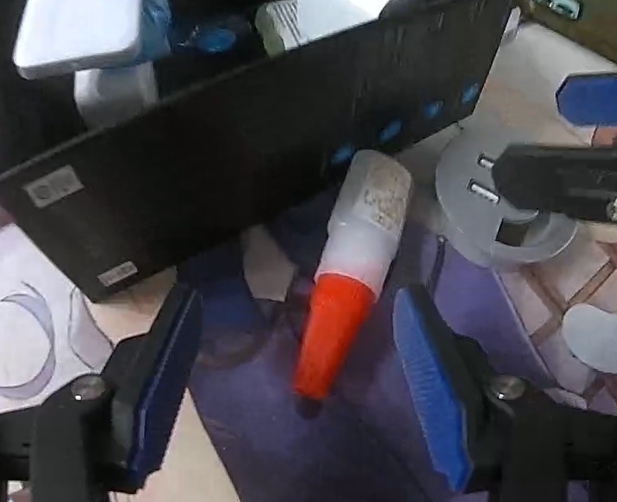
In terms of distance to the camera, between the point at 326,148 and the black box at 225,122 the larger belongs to the point at 326,148.
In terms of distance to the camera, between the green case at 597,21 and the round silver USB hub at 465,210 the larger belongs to the green case.
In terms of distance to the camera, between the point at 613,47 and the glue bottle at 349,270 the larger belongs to the point at 613,47.
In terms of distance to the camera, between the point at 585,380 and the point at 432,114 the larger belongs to the point at 432,114.
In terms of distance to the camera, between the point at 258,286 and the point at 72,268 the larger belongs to the point at 258,286.
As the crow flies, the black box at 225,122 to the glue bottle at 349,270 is 57 millimetres.
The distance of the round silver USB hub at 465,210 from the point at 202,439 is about 113 millimetres.
